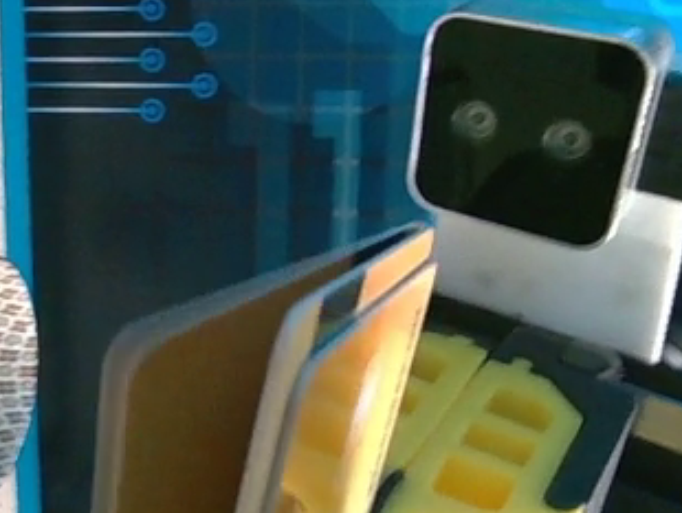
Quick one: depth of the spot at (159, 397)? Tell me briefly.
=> 2 in, roughly.
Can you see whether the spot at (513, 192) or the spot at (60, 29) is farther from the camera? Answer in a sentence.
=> The spot at (60, 29) sits farther back.
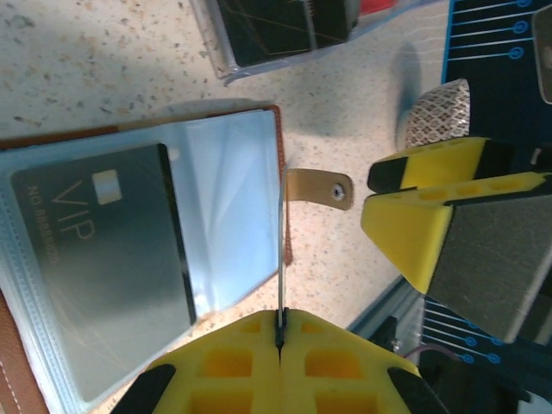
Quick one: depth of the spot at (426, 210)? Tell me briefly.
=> 5 in, roughly.
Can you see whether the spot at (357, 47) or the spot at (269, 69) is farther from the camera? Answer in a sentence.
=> The spot at (357, 47) sits farther back.
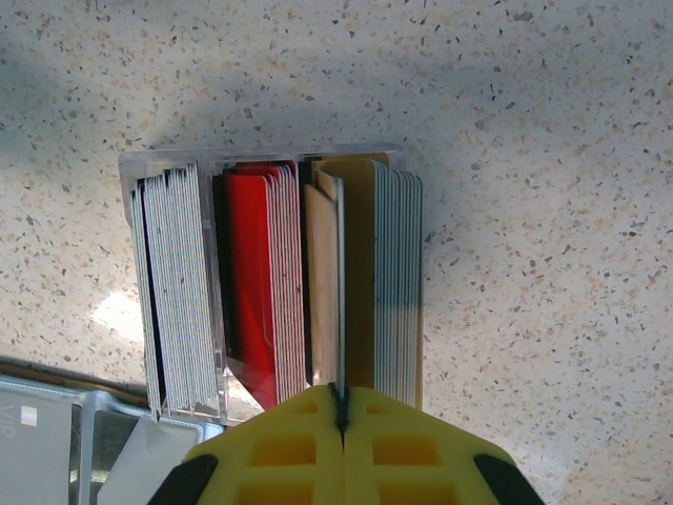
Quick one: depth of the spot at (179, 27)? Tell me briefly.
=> 7 in, roughly.
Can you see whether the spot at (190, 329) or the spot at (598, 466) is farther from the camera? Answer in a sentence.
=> The spot at (598, 466) sits farther back.
